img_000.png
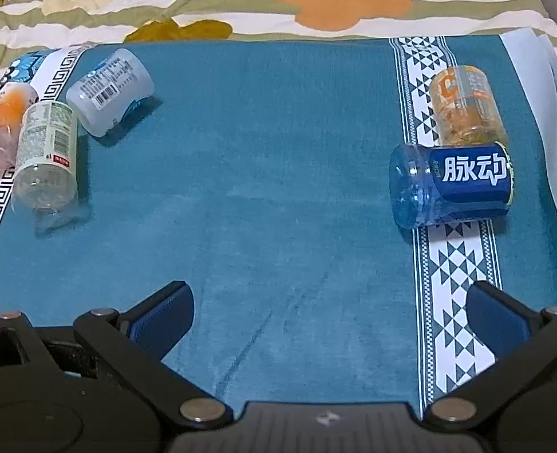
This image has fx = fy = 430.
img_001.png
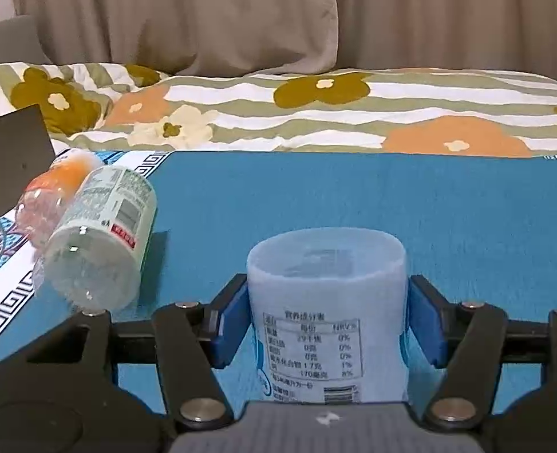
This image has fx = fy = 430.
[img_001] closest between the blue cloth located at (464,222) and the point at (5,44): the blue cloth located at (464,222)
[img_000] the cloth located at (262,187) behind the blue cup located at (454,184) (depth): 8.1 cm
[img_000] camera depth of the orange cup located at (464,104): 31.0 cm
